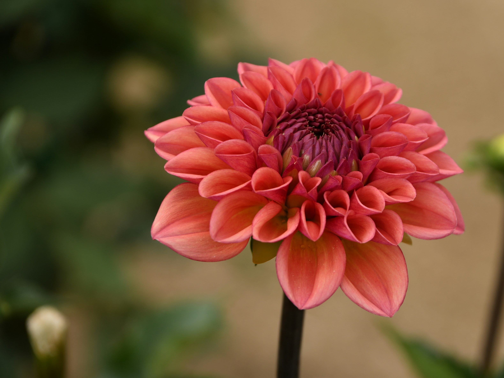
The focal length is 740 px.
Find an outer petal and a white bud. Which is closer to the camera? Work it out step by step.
Outer petal: pixel (190, 226), depth ≈ 21.7 cm
White bud: pixel (47, 331), depth ≈ 28.7 cm
Depths: 21.7 < 28.7
Closer to the camera: outer petal
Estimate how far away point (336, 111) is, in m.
0.246
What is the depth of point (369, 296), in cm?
21.6
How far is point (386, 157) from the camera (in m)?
0.225
